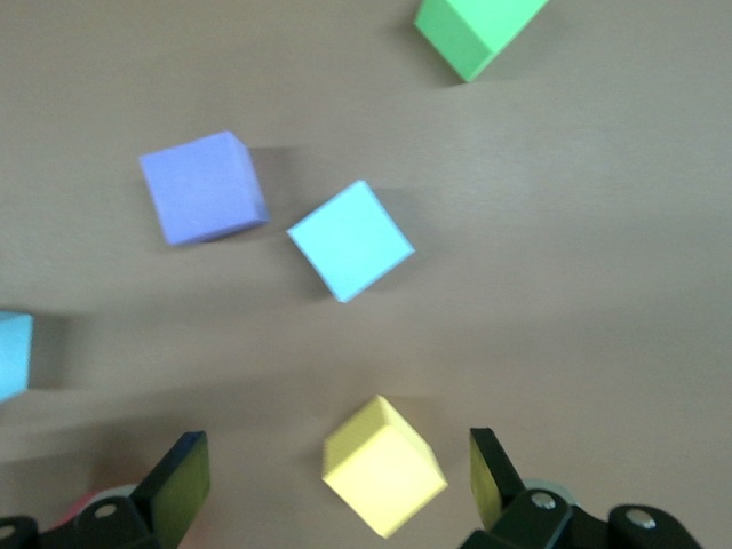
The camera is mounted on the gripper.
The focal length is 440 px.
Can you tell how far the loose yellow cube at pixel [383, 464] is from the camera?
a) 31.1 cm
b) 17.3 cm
a
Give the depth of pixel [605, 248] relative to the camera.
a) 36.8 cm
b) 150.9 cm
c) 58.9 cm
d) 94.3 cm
a
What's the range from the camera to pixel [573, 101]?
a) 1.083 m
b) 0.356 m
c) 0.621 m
b
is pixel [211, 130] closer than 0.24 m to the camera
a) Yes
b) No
b
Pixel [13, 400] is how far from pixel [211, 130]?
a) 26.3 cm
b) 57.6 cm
a
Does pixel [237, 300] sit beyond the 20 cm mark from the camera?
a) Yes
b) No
a
